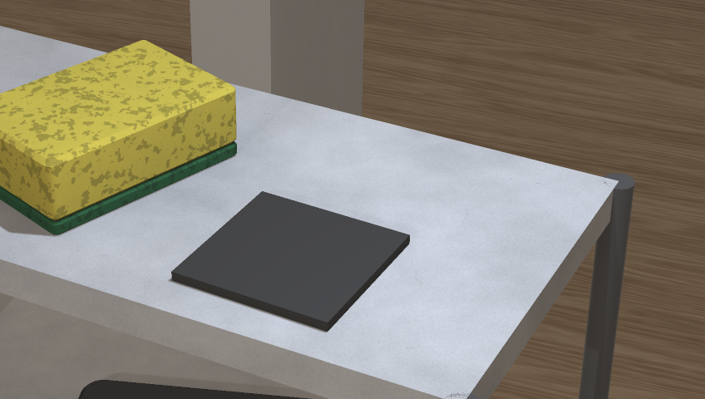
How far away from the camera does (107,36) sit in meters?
3.196

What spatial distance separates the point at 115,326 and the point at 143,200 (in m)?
0.068

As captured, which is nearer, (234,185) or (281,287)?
(281,287)

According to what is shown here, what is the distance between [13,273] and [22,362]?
0.601 feet

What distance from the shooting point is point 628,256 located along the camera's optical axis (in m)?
2.571

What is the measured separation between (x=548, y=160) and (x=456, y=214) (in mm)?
2177

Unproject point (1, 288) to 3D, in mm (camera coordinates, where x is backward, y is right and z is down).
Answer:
(-640, -136, 34)

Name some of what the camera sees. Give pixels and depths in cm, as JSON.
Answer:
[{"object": "tile", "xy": [292, 260], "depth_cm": 62.7}]

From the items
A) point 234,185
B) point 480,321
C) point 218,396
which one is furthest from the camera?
point 218,396

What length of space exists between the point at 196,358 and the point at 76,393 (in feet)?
0.202

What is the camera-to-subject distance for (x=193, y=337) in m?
0.605

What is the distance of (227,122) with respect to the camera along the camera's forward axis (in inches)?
27.12

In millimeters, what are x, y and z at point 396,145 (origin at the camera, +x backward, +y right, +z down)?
(-711, 19, -23)

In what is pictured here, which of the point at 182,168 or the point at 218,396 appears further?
the point at 218,396

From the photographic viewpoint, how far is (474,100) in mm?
2998

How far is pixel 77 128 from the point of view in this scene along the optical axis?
2.137ft

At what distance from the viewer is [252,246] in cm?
63.5

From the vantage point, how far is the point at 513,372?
7.591 ft
